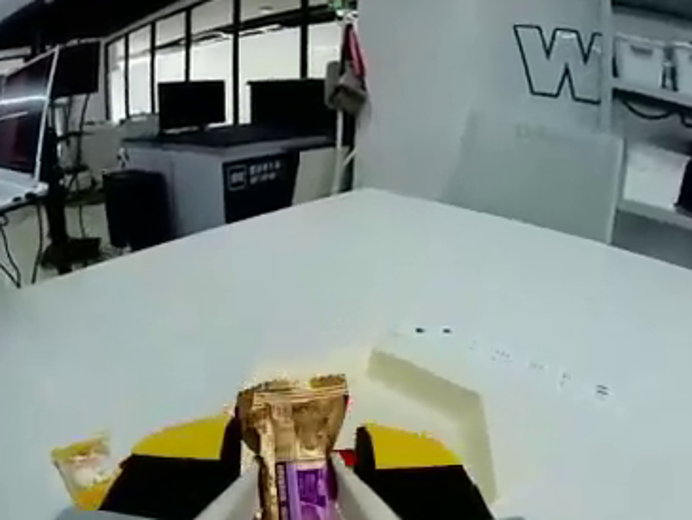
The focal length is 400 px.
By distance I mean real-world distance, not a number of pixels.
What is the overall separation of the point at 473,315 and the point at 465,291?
0.233 ft

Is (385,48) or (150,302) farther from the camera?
(385,48)

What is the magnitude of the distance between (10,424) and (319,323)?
35.8 cm

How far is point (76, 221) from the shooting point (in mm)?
3092

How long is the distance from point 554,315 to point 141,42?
5.959 metres

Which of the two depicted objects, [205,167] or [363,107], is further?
[363,107]

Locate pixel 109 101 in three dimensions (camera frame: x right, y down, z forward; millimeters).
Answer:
(-3385, -2311, 4728)

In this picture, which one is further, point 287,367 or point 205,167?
point 205,167

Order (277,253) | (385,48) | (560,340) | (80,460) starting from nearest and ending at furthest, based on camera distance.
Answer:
(80,460) → (560,340) → (277,253) → (385,48)

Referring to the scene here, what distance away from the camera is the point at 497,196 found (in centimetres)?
98.8

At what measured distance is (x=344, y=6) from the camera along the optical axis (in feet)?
10.211

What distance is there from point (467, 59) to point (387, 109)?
63.7cm

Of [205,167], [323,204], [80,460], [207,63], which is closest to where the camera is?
[80,460]

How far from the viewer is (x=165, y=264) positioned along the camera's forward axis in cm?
59.3

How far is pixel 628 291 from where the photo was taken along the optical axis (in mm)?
578

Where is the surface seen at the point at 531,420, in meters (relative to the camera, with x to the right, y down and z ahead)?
(0.178, 0.149, 0.325)

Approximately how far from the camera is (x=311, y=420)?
0.414 ft

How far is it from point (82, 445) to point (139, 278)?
1.130 feet

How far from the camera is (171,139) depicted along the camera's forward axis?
2420 millimetres

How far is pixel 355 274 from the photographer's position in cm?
60.8

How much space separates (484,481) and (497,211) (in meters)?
0.853

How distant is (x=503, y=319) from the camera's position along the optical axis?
1.632ft

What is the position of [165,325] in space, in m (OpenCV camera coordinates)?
(-0.211, 0.080, 0.435)
